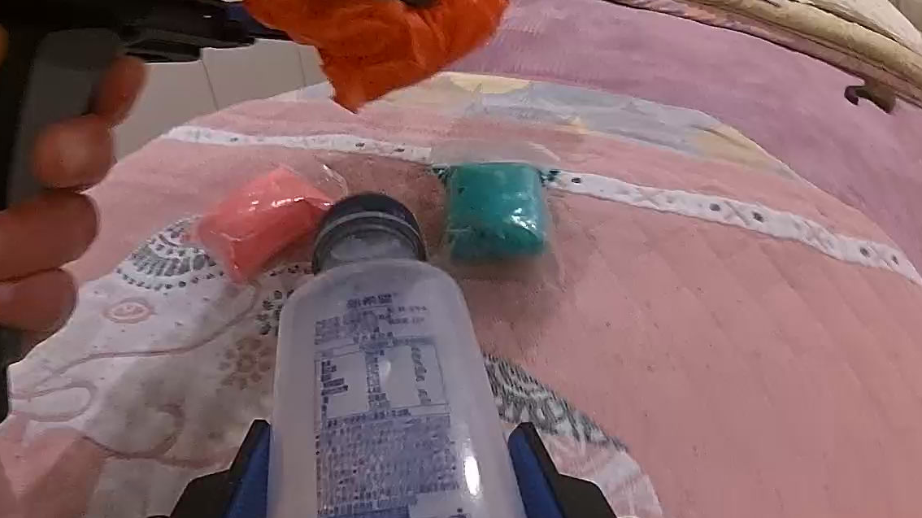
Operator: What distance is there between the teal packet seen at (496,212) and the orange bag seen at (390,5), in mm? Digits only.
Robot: 83
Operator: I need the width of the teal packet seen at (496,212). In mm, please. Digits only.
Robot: 39
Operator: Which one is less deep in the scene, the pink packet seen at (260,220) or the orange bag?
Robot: orange bag
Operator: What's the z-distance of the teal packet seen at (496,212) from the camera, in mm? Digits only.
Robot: 180
